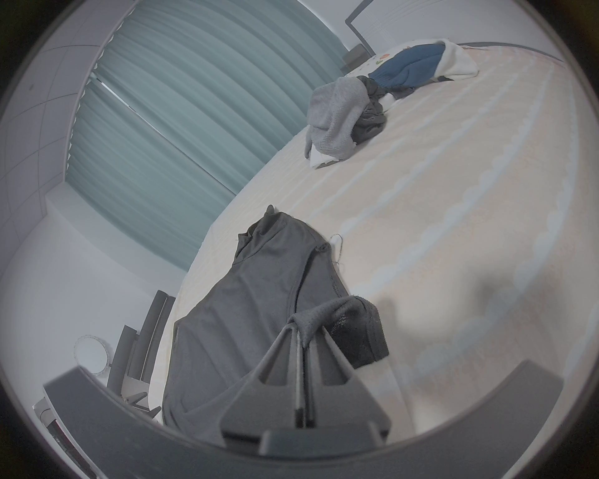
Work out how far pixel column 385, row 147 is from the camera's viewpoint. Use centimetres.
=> 22.8
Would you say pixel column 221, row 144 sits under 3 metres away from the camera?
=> yes
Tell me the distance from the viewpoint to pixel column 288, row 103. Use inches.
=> 44.5
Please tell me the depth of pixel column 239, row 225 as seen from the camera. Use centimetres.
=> 56.5
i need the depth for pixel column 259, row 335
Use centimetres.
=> 18.4
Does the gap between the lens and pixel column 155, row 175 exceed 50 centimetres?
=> yes
